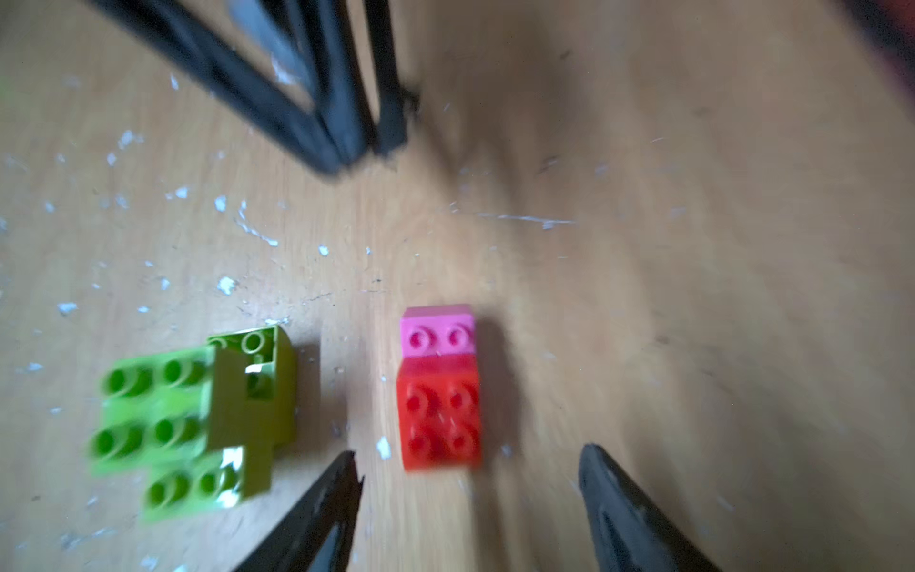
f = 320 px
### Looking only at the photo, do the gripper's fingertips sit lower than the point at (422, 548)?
no

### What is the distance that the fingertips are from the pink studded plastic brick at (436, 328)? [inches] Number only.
2.3

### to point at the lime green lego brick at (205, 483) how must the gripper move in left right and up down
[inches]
3.3 to the left / 0.5 down

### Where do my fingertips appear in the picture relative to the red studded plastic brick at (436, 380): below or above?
below

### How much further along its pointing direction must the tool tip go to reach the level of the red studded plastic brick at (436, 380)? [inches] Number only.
1.4

